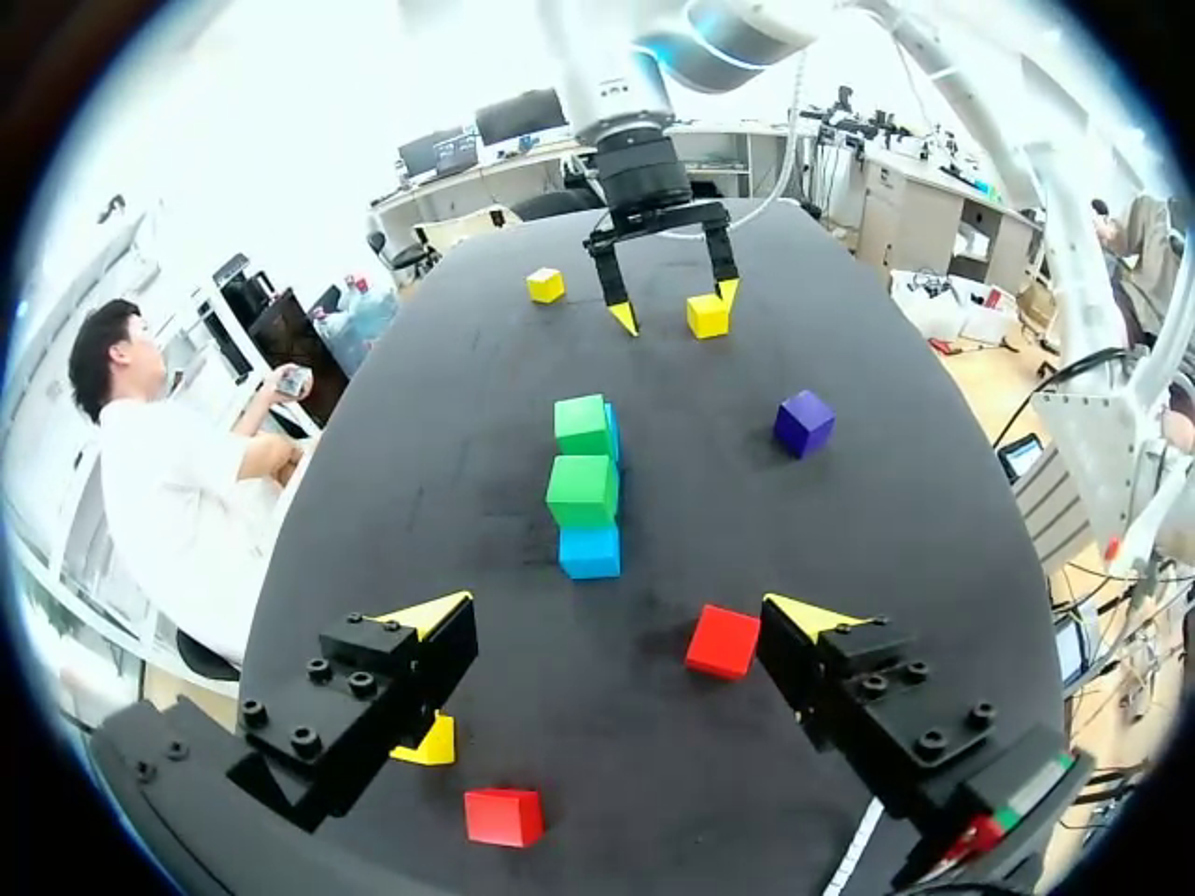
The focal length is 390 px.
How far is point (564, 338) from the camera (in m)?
0.39
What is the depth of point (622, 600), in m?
0.22
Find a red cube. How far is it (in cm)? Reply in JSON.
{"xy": [719, 648], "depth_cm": 16.8}
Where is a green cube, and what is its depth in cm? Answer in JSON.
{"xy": [583, 486], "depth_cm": 20.2}
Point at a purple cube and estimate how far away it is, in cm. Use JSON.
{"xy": [803, 419], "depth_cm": 24.2}
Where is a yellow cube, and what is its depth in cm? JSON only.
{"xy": [706, 316], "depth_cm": 33.6}
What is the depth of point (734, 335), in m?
0.35
